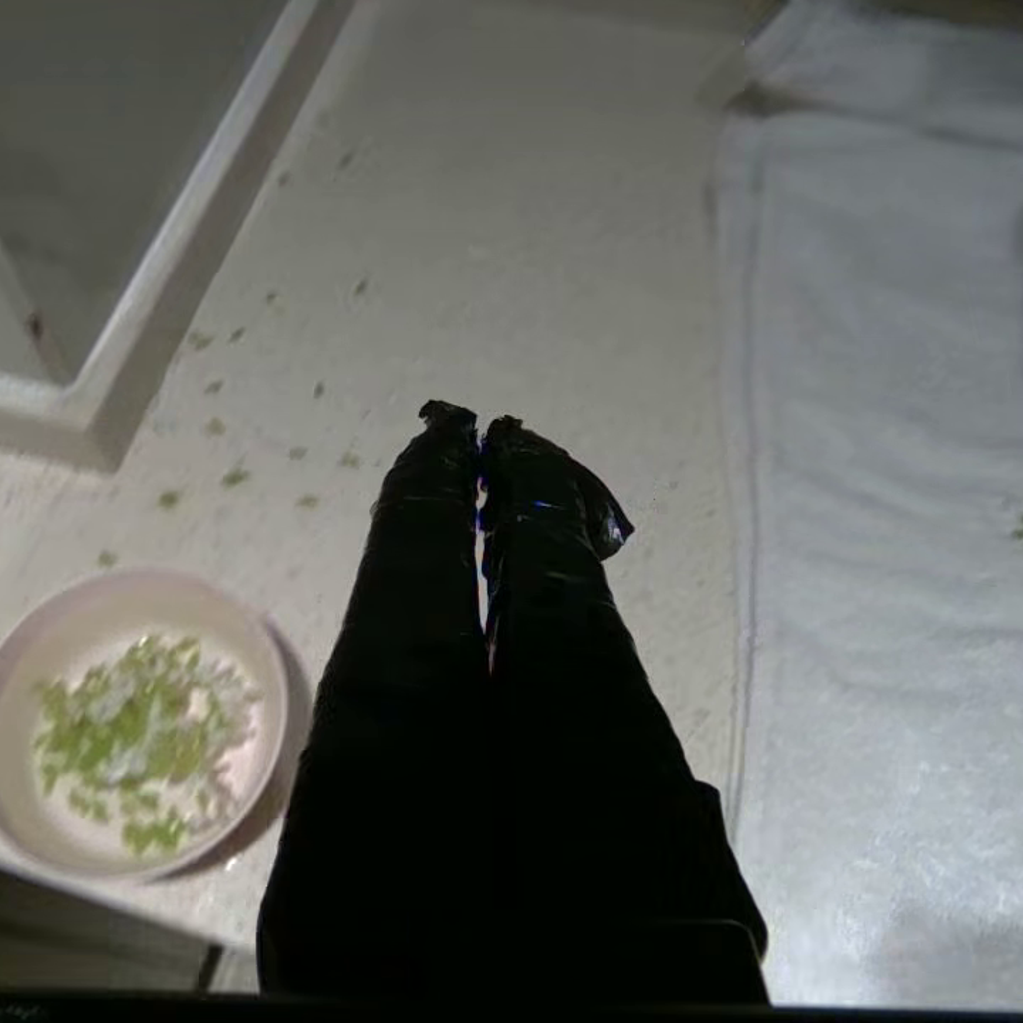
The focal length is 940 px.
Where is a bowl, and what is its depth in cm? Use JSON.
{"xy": [125, 605], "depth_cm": 40.8}
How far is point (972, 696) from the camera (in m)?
0.377
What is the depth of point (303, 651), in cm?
40.5
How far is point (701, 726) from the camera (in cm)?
38.2
